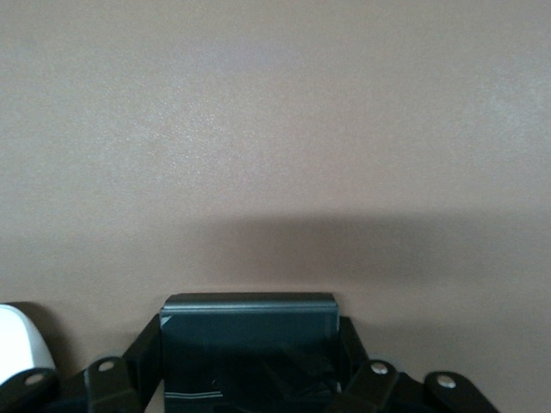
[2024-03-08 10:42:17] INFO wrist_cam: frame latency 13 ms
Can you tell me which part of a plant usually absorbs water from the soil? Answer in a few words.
the roots
depth from camera for point (455, 390)
Tell me briefly.
The distance from the camera to point (455, 390) is 0.096 metres.
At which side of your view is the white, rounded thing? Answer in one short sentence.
It is at the left edge, near the bottom.
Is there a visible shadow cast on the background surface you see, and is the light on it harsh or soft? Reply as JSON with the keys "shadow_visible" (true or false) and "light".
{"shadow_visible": true, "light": "soft"}
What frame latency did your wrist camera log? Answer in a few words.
13 ms
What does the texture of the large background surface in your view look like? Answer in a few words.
fine-grained with a slight sheen
distance camera point (155, 282)
Use a full sentence.
In this image, the depth of point (155, 282) is roughly 0.149 metres.
